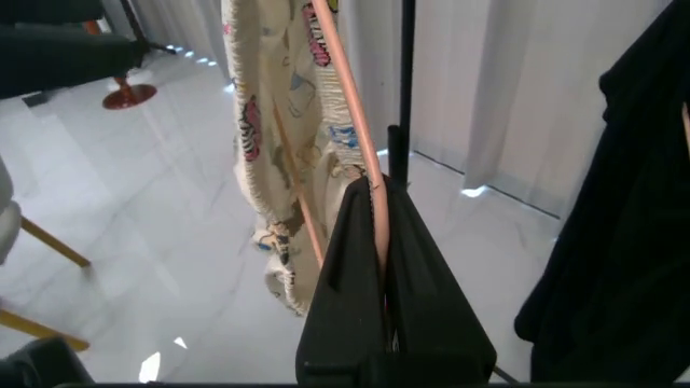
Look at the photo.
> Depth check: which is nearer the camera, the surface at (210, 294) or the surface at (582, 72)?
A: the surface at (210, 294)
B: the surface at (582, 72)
B
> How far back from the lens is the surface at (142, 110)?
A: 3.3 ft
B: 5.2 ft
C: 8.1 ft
C
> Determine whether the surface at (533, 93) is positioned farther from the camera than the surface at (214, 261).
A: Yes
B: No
B
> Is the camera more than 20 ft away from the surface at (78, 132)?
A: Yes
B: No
B
